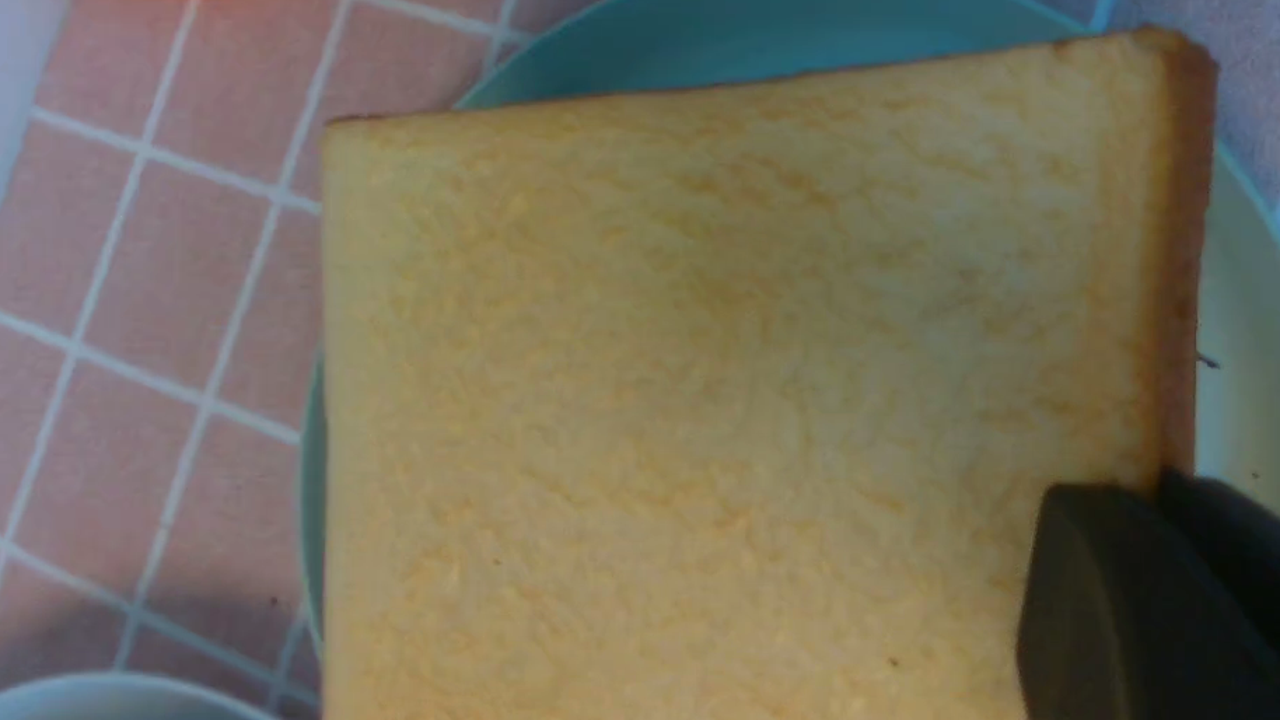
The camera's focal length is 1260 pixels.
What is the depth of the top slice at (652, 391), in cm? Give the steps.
Physical span ≈ 9.1 cm
Opposite edges: (325, 391), (1193, 391)
Span in pixels = 1193 − 325 = 868 px
Distance from the camera = focal length × physical span ÷ span in pixels = 1260 × 9.1 ÷ 868 = 13.2 cm
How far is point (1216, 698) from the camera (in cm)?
7.9
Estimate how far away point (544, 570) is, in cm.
13.3
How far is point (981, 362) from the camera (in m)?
0.12
